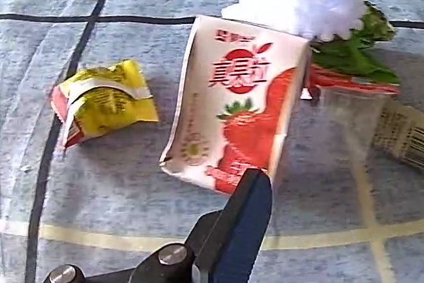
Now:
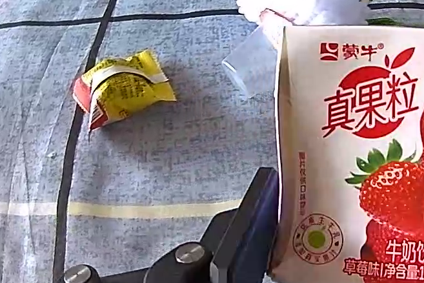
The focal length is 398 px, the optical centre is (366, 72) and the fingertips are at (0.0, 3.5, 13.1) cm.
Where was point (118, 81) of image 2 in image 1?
[97, 96]
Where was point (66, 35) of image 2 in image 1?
[50, 33]
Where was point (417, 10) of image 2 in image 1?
out of view
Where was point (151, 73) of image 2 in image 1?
[135, 87]
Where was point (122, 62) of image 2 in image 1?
[104, 73]
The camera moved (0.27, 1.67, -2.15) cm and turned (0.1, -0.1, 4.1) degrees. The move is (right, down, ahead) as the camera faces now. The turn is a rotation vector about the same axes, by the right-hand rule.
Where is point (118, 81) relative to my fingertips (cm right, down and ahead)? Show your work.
Match in image 1: (97, 96)
Lens distortion: too large to triangulate
Depth by eye ≈ 18.3 cm
Right of the camera ≈ -13.3 cm
Down from the camera ≈ 0.5 cm
Offset = (right, down, depth) - fingertips = (-13.3, 0.5, 18.3) - (0.0, 3.5, 13.1) = (-13.3, -3.0, 5.2) cm
Between the fingers? no
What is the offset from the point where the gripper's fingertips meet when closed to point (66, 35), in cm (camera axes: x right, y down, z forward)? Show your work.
Match in image 1: (50, 33)
Lens distortion: too large to triangulate
Depth by eye ≈ 23.0 cm
Right of the camera ≈ -22.0 cm
Down from the camera ≈ -2.7 cm
Offset = (right, down, depth) - fingertips = (-22.0, -2.7, 23.0) - (0.0, 3.5, 13.1) = (-22.0, -6.2, 9.9) cm
Between the fingers? no
